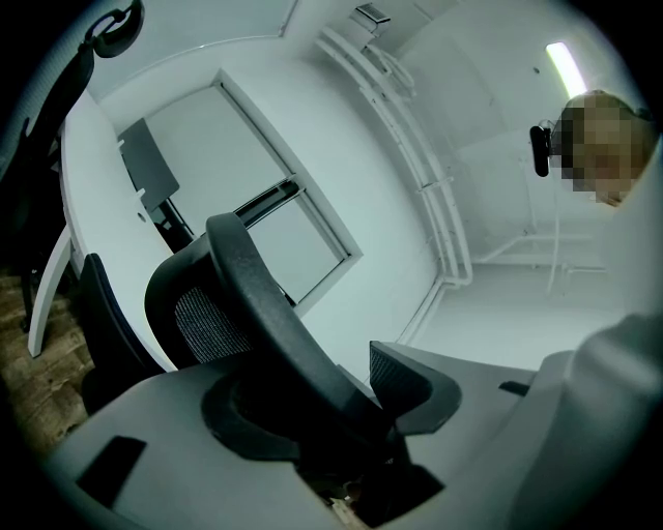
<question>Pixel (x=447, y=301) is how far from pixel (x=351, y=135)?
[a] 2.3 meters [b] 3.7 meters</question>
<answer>a</answer>
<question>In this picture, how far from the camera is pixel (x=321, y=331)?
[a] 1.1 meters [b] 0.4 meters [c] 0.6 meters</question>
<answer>a</answer>
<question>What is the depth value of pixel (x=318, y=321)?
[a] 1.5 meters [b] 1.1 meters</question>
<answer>b</answer>
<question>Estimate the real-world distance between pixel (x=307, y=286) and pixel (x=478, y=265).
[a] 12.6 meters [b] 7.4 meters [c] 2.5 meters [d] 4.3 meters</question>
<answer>c</answer>
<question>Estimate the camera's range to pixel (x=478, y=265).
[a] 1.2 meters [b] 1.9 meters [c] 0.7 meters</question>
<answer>b</answer>
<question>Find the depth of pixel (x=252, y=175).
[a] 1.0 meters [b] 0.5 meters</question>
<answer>a</answer>
